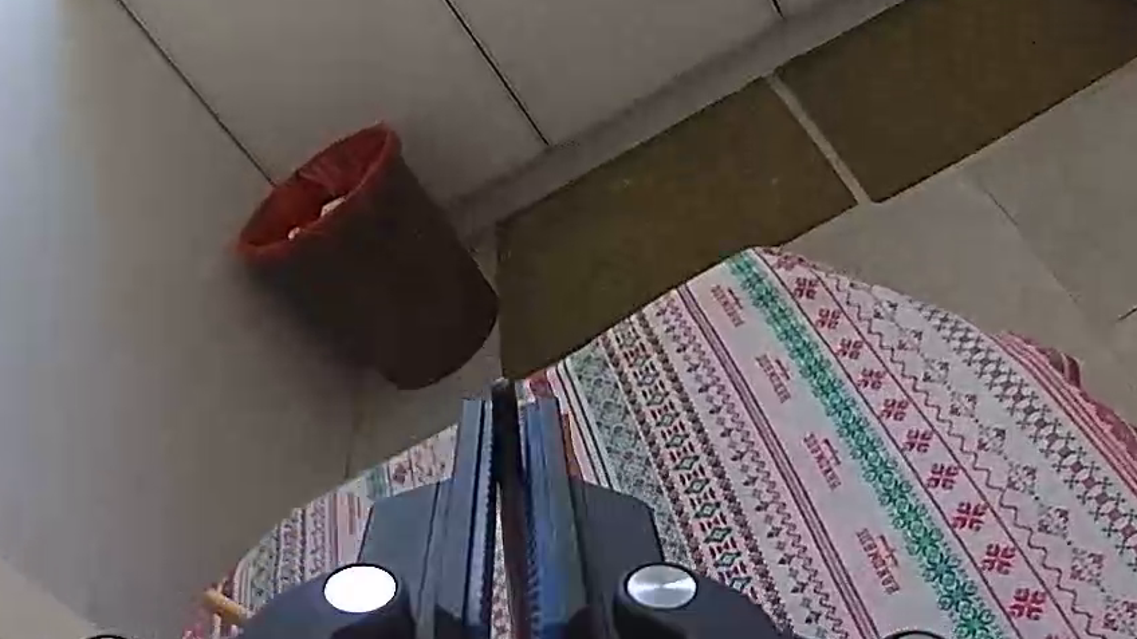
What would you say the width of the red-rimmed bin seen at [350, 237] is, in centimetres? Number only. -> 22.6
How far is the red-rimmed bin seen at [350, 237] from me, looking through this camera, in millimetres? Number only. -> 971
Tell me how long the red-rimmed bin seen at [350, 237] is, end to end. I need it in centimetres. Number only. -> 36.3
